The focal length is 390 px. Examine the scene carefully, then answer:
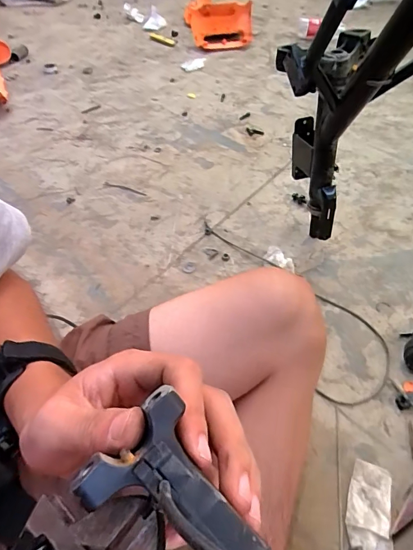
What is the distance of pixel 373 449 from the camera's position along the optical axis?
55.4 centimetres

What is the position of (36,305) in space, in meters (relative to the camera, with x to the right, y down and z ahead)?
(-0.154, 0.027, 0.368)

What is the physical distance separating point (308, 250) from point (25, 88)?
1068 millimetres

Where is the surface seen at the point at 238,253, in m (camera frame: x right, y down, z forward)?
(0.065, -0.044, 0.796)

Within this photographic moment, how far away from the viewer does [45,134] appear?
1.09 metres

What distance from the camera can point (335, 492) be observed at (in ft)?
1.73

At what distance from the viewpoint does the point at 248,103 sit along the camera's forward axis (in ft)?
3.70

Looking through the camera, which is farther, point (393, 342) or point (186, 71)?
point (186, 71)

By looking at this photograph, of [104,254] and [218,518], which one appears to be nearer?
[218,518]

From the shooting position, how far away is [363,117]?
42.20 inches

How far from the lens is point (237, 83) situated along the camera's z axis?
1.19 m

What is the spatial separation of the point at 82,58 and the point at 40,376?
1.38 meters

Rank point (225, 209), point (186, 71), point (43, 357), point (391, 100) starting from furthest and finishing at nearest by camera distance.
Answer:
1. point (186, 71)
2. point (391, 100)
3. point (225, 209)
4. point (43, 357)

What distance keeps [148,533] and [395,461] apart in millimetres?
499

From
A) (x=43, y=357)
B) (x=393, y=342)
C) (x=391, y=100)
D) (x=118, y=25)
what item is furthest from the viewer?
(x=118, y=25)

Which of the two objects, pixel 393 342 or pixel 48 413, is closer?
pixel 48 413

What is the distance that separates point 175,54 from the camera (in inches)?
51.57

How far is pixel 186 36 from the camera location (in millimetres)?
1387

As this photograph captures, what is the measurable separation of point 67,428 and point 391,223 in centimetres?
80.9

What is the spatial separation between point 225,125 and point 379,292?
62.6 cm

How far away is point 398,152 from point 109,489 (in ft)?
3.51

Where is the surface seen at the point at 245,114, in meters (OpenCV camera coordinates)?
(0.112, -0.458, 1.090)

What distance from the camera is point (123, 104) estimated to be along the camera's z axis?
115.8 centimetres
